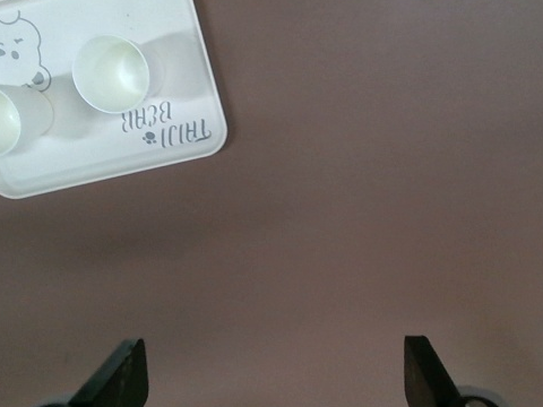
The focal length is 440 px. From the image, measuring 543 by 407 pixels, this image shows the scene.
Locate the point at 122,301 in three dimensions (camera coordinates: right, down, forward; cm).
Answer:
(-20.1, 13.3, 61.6)

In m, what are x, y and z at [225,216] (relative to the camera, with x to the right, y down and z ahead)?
(-0.058, 0.016, 0.565)

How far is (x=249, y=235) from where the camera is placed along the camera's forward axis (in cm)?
57.0

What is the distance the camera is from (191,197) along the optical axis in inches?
22.08

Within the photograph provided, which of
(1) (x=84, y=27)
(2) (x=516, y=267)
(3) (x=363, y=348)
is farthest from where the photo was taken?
(3) (x=363, y=348)

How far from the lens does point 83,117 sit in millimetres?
541

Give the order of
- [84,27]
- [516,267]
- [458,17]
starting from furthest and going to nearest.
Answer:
[516,267] > [84,27] > [458,17]

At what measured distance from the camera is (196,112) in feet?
1.723

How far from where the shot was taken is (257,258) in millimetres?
579

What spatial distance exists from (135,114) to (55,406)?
1.508 ft

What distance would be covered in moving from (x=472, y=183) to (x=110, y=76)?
0.443 metres

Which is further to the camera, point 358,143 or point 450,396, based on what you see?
point 358,143

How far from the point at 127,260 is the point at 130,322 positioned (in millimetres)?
94

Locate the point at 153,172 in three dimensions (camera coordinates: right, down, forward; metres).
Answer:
(-0.146, -0.039, 0.555)

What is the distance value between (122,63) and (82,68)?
0.055 meters

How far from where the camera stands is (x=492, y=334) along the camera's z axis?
0.584m

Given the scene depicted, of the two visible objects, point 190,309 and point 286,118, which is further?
point 190,309

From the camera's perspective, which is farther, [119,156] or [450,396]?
[119,156]

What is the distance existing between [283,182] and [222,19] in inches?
7.96

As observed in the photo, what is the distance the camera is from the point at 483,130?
19.74 inches

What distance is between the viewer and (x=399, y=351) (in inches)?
23.74

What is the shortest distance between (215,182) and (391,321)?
30.1 cm

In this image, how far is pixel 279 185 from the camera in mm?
546
